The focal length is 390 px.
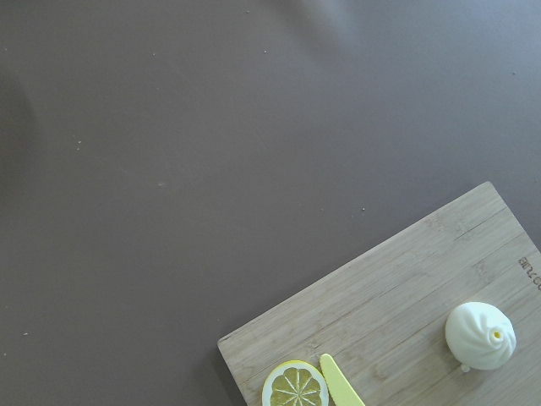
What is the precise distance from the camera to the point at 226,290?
373 mm

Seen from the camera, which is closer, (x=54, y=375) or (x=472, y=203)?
(x=54, y=375)

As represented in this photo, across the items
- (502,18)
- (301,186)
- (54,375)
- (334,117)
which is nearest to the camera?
(54,375)

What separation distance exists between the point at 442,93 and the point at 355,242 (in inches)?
8.62

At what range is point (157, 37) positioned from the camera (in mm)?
444

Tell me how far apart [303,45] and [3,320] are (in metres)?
0.416

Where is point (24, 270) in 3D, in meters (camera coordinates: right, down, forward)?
(-0.224, 0.059, 0.356)

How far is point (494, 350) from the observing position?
34.2cm

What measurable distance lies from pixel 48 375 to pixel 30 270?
0.309 feet

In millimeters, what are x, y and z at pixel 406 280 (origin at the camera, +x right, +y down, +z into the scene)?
(131, 73, 382)

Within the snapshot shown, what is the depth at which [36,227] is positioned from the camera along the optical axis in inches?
14.51

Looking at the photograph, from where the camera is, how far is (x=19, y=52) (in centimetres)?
41.7

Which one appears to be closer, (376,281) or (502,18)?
(376,281)

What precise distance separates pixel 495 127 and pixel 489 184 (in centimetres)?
8.7

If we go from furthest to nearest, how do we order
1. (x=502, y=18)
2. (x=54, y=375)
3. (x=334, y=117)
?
(x=502, y=18) > (x=334, y=117) > (x=54, y=375)

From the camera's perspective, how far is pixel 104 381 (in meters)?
0.338

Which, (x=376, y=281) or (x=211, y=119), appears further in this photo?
(x=211, y=119)

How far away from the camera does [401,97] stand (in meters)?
0.461

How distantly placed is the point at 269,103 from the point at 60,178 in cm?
22.8

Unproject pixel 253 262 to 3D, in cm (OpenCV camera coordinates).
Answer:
(-1.7, 5.6, 38.4)

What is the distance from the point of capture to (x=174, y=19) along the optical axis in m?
0.453

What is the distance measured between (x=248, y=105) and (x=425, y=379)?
1.064 ft

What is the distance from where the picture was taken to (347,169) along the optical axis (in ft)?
1.396
